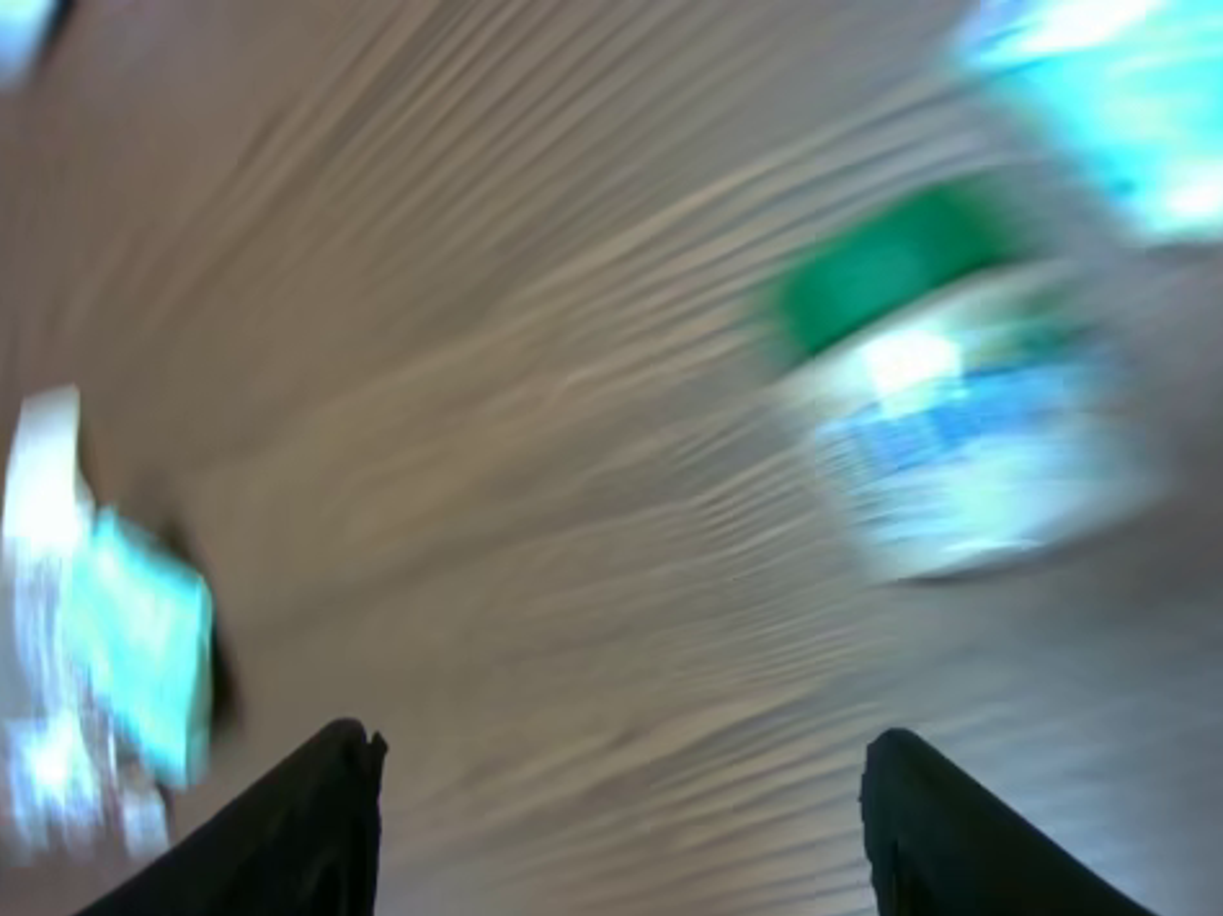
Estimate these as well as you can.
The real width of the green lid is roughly 2.7 centimeters.
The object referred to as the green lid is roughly 6.8 centimeters long.
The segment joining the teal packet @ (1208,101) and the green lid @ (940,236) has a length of 6.9 centimeters.
